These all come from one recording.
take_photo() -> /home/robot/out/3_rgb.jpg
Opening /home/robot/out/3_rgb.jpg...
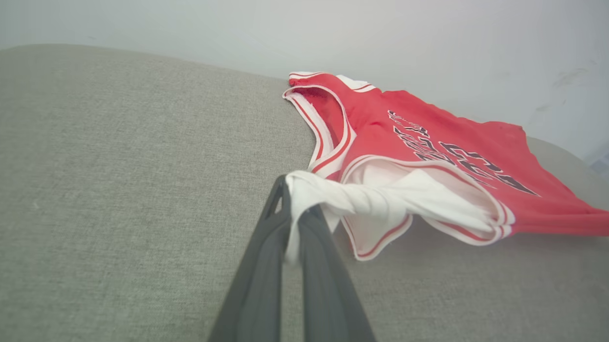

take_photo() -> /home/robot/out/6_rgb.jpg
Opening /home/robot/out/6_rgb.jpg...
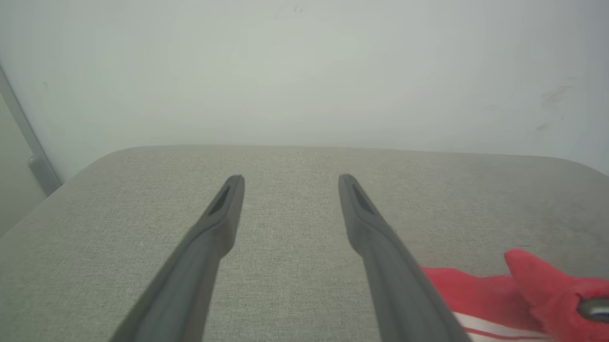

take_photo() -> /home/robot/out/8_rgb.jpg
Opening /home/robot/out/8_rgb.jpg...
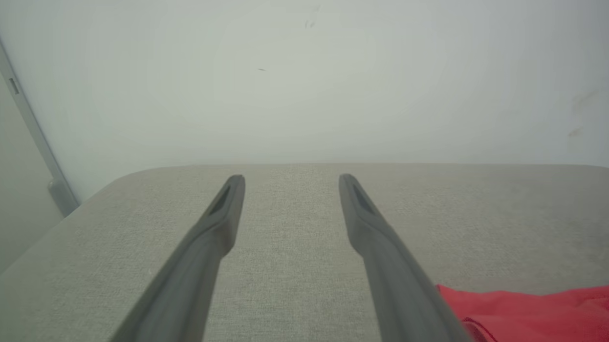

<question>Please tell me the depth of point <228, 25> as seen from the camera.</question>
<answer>49.8 cm</answer>
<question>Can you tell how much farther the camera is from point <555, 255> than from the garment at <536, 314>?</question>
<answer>6.5 cm</answer>
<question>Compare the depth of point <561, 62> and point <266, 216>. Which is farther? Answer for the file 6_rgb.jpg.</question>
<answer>point <561, 62></answer>
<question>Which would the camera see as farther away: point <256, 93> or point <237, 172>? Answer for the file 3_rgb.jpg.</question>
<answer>point <256, 93></answer>
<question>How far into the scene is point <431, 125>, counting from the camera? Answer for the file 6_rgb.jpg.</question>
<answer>66.3 cm</answer>
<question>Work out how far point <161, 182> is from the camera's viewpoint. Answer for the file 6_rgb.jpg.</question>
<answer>36.4 cm</answer>
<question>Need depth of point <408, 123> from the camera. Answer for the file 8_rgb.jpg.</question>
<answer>61.0 cm</answer>
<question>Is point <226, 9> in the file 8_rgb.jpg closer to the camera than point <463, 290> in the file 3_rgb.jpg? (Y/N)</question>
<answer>N</answer>
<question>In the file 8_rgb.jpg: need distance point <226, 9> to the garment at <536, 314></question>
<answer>65.1 cm</answer>
